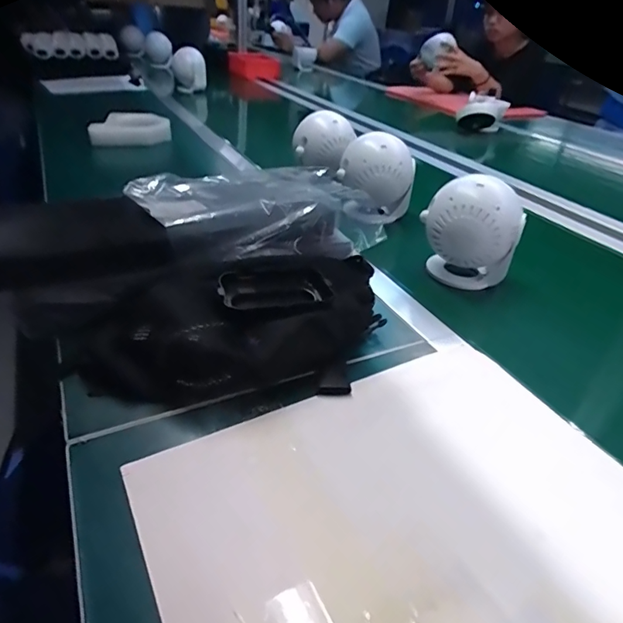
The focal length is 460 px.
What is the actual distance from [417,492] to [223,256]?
0.29 m

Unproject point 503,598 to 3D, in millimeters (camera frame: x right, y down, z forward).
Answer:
(112, 167, 268)

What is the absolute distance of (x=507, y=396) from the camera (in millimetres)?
426

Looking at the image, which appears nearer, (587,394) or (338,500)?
(338,500)

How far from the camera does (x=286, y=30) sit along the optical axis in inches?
92.84

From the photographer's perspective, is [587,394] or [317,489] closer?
[317,489]

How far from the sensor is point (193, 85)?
4.836 feet

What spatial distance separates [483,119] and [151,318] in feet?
3.93

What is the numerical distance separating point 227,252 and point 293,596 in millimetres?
318

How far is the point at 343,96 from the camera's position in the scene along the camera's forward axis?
249.6 cm

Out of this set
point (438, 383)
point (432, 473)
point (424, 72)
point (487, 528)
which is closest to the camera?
point (487, 528)

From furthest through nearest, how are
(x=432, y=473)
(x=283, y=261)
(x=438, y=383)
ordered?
(x=283, y=261), (x=438, y=383), (x=432, y=473)

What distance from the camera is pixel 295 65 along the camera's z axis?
2075 millimetres

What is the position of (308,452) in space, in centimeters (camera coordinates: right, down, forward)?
(-0.2, 11.1, 36.4)

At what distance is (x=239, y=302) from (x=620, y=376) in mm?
740

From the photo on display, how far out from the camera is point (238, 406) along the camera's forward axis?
398mm

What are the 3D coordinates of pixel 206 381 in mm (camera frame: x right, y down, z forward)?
(-91, 60, 398)

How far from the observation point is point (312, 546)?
30.5 centimetres

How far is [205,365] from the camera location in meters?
0.40

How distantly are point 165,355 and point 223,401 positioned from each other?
64 millimetres

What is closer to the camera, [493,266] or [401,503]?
[401,503]

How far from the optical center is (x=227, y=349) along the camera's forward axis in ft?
1.33

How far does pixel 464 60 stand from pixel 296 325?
4.848 ft
